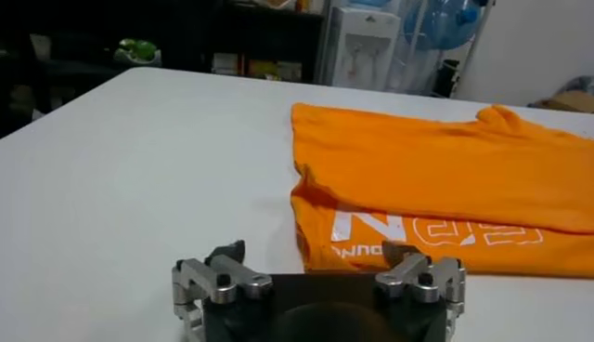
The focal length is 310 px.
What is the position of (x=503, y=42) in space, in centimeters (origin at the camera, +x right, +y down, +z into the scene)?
(131.2, -84.4, 194.1)

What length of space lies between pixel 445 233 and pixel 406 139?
18.9 cm

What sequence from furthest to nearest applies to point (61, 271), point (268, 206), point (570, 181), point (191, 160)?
point (570, 181) → point (191, 160) → point (268, 206) → point (61, 271)

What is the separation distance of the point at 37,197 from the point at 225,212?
0.153m

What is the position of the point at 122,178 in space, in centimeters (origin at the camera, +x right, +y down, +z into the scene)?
(-16.5, 0.5, 28.0)

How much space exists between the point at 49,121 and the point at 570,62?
9.142 ft

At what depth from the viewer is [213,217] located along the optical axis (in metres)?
0.251

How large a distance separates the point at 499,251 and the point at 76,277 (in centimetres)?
30.7

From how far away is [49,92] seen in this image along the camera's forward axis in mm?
1661

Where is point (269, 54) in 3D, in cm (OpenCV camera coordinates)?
(-18.0, -70.8, 180.9)

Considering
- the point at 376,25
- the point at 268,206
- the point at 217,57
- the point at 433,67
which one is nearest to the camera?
the point at 268,206

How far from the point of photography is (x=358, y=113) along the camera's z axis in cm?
46.5

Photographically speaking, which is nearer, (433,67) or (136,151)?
(136,151)

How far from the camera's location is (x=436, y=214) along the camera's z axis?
0.917 feet

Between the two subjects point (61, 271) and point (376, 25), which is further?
point (376, 25)

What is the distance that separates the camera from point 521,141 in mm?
460

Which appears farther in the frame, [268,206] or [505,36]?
[505,36]

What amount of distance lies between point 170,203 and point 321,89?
1.330 feet

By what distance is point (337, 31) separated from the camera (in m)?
1.535

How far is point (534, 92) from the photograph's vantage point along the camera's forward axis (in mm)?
2129

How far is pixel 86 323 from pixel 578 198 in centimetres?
46.1

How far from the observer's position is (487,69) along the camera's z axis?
6.651ft

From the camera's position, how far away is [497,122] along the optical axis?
502mm
